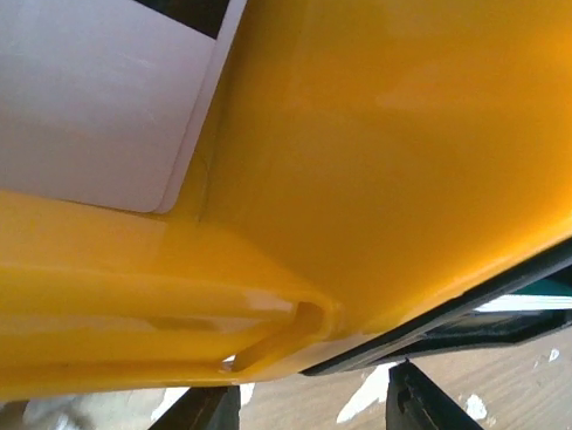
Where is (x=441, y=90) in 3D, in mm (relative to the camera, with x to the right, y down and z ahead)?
(22, -18, 65)

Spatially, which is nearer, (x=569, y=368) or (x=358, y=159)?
(x=358, y=159)

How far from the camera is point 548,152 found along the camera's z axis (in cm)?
5.5

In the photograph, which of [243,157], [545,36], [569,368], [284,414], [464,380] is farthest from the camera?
[569,368]

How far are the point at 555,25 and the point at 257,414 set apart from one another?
11.7 cm

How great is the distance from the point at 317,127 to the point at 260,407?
3.43 inches

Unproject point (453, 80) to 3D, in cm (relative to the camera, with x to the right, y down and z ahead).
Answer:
(2.4, -1.9, 6.4)

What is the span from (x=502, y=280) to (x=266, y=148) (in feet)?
0.158

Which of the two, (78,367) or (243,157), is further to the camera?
(243,157)

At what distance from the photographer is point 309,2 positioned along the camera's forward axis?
0.275ft

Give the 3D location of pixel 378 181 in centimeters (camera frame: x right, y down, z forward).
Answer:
(1.4, -0.5, 7.0)

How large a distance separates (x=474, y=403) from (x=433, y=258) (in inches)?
7.95

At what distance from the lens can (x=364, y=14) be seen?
2.96 inches

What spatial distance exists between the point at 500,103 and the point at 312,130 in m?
0.032

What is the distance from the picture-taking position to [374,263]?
0.224 ft

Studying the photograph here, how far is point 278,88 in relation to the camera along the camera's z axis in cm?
8.7

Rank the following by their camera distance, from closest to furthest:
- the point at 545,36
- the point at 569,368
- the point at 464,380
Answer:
1. the point at 545,36
2. the point at 464,380
3. the point at 569,368

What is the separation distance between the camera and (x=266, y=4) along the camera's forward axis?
9.0 centimetres

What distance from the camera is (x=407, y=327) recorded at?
0.226ft

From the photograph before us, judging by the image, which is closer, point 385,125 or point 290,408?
point 385,125

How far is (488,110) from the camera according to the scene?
6.0 centimetres

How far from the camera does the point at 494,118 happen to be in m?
0.060

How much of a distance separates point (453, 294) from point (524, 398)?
0.880ft
